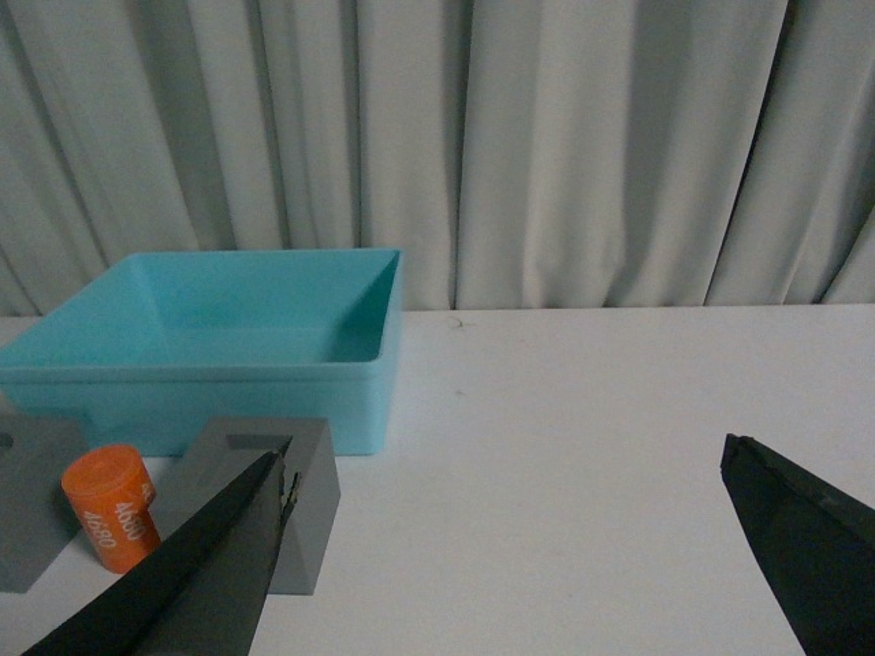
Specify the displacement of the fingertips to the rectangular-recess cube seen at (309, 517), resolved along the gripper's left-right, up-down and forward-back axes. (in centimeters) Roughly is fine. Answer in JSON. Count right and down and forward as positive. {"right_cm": -9, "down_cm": 21, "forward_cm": 17}
